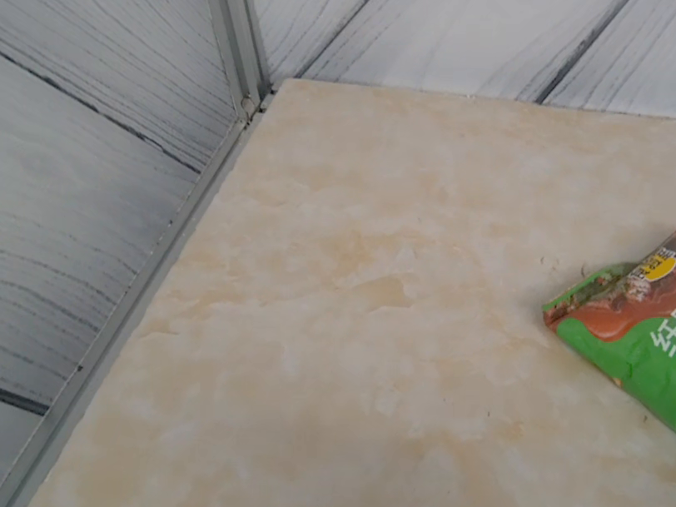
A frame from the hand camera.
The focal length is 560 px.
Q1. Determine whether pixel <223, 302> is located at a distance greater than 760 millimeters from the camera. True or false?
A1. False.

Q2. What depth does the camera see pixel <509, 387> at?
A2. 306 millimeters.

Q3. How far away from the viewer does pixel <33, 420> sit?
A3. 356 millimeters.

Q4. Is pixel <28, 7> nearer to the point the photo was taken from than pixel <534, 444>? True or false?
A4. False.

Q5. Compared with pixel <391, 469>, is pixel <353, 213> closer to the camera? True or false?
A5. False.

